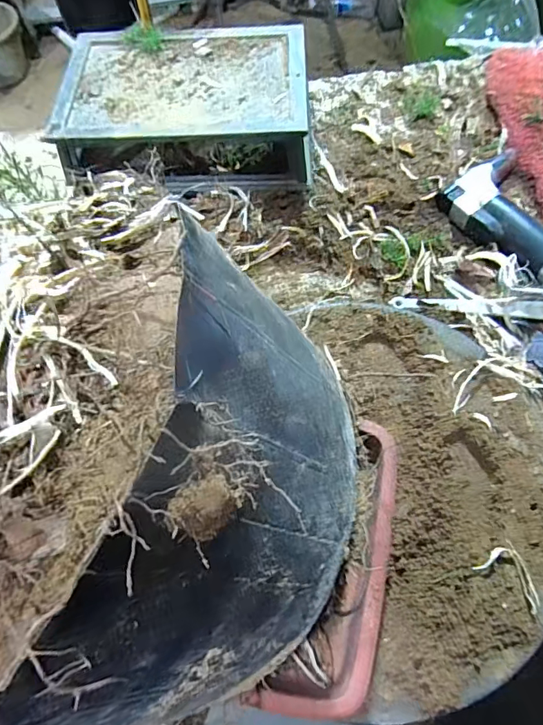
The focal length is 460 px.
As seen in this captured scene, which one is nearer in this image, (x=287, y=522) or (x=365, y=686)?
(x=287, y=522)

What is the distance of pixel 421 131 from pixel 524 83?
0.086 meters

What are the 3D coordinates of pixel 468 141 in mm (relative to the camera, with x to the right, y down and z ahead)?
(172, -192, 411)

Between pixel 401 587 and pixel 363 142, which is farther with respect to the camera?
pixel 363 142

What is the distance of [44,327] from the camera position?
0.426ft

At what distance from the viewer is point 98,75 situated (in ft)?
1.261

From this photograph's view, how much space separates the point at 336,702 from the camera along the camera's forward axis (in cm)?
19.0

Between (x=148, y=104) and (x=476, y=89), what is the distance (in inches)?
12.32

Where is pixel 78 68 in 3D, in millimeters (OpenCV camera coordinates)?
(-160, -242, 389)

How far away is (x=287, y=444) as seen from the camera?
0.151 m

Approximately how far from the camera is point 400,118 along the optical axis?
1.432 feet

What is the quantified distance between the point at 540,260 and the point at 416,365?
126 millimetres

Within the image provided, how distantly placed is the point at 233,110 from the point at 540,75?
0.265 metres

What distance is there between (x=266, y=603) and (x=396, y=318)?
22.7cm

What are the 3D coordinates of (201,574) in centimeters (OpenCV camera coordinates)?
(-1.9, 5.8, 12.2)

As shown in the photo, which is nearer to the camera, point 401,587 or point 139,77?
point 401,587

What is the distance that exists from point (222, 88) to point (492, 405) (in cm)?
31.7

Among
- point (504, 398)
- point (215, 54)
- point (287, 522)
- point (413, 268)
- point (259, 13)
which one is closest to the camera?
point (287, 522)

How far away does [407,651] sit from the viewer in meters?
0.236

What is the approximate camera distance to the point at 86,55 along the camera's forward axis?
0.401 meters

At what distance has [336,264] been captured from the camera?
36.6cm

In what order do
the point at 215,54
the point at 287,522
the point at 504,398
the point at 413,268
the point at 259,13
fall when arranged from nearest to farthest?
the point at 287,522 → the point at 504,398 → the point at 413,268 → the point at 215,54 → the point at 259,13

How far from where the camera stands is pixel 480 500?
0.891ft
